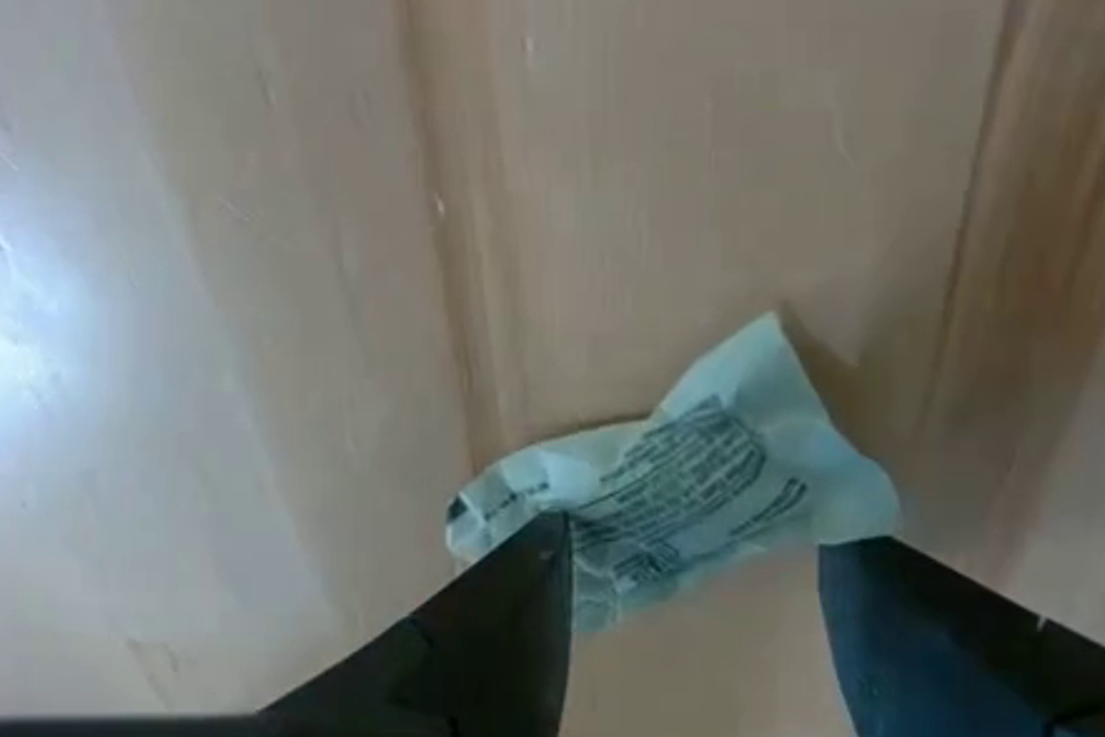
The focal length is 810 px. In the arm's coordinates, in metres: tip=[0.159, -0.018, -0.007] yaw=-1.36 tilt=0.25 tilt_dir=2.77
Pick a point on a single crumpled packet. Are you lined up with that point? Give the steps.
Single crumpled packet: at (670, 482)
Where the gripper would land: (701, 550)
Gap right in the image ~ -0.003 m
Gap up in the image ~ 0.013 m
Image right, in the arm's axes = (cos(yaw), sin(yaw)) = (cos(-1.36), sin(-1.36)) = (0.209, -0.978)
Image up, in the arm's axes = (-sin(yaw), cos(yaw)) = (0.978, 0.209)
Move = gap right * image right + gap up * image up = -0.003 * (0.209, -0.978) + 0.013 * (0.978, 0.209) = (0.012, 0.006) m
Goal = tip + move = (0.159, -0.018) + (0.012, 0.006) = (0.171, -0.012) m
Length of the move = sqrt(0.012**2 + 0.006**2) = 0.013 m
Lined up (within 0.02 m)? 0.013 < 0.02, so yes
